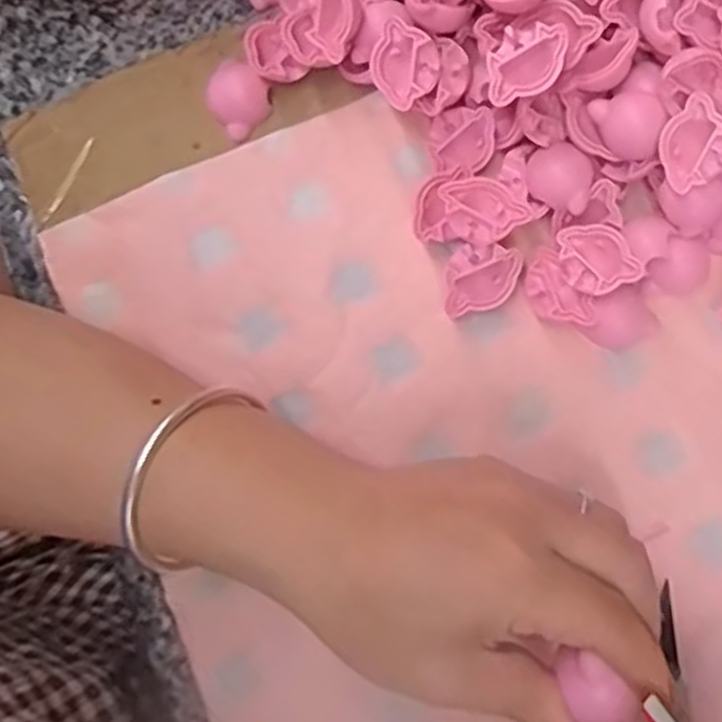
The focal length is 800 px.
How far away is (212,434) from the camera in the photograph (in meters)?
0.285

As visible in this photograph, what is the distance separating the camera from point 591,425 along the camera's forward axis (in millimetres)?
329

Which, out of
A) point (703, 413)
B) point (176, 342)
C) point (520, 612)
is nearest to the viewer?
point (520, 612)

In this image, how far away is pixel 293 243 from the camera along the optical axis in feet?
1.143

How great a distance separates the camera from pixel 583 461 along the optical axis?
330 mm

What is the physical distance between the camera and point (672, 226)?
0.304 meters

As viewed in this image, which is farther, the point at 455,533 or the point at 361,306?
the point at 361,306

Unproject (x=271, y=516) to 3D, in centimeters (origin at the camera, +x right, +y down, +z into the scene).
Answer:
(-2.3, 4.4, 26.7)

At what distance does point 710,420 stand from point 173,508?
0.669 ft

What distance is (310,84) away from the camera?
35.5 cm

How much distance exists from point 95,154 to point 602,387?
0.779 ft

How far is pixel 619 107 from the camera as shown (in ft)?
0.941

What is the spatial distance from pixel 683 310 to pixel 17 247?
28.3 cm

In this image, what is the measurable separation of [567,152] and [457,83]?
5.3cm

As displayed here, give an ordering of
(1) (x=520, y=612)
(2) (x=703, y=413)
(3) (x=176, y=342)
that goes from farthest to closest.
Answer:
(3) (x=176, y=342)
(2) (x=703, y=413)
(1) (x=520, y=612)

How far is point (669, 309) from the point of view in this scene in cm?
32.6

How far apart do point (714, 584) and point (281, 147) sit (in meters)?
0.256

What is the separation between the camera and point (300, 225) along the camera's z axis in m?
0.349

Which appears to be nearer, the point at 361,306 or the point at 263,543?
the point at 263,543

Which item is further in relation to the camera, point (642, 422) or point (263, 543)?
point (642, 422)

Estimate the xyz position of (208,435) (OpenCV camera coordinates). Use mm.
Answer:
(-46, 21, 286)

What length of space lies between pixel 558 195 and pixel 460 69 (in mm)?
65

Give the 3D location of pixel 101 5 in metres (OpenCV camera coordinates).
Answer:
(-0.115, -0.163, 0.375)
